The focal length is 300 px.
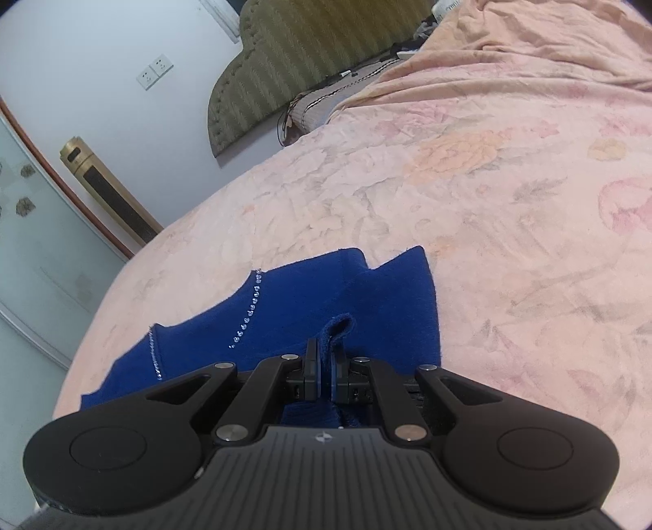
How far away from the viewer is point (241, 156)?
4.341 ft

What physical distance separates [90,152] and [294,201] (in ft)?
3.88

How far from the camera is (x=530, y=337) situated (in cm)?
12.7

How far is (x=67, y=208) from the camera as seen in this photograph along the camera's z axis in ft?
3.67

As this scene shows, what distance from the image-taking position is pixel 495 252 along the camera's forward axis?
171mm

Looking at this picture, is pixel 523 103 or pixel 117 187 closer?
pixel 523 103

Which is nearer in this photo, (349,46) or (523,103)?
(523,103)

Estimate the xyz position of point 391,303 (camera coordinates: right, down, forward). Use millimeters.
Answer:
(40, 18, 174)

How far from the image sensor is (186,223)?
623 millimetres

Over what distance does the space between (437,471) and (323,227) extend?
268 mm

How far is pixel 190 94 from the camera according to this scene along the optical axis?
1.10 metres

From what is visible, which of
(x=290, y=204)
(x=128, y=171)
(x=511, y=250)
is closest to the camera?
(x=511, y=250)

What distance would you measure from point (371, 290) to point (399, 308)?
0.03m

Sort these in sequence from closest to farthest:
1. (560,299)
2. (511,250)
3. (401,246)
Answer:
(560,299) < (511,250) < (401,246)

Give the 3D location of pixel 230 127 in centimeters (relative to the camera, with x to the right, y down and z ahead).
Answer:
(-41.5, -64.7, 120.3)

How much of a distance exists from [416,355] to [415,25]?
157.4cm

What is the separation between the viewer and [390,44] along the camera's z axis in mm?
1102

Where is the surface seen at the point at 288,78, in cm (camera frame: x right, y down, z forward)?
(-15.2, -84.6, 112.9)

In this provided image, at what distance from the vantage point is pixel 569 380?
0.10 metres

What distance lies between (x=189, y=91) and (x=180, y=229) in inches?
35.89

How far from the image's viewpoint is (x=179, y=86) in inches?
41.80

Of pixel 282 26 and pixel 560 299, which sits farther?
pixel 282 26

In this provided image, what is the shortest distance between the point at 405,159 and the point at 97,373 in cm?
56.5
